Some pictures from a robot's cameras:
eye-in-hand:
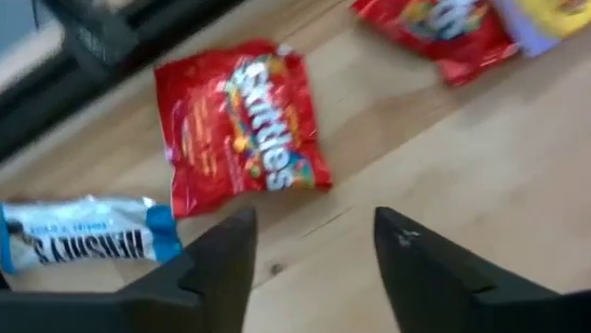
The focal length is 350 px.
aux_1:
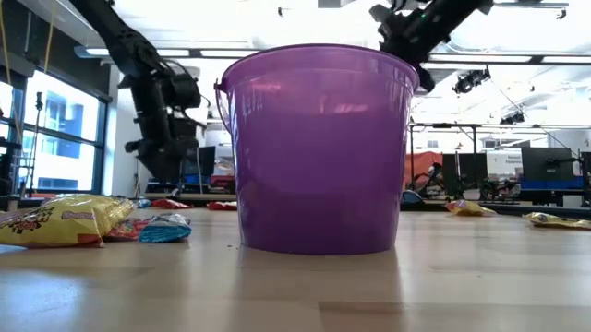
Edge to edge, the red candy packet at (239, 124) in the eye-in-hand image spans 6.8cm.
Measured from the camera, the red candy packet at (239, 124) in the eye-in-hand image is 15.2cm away.
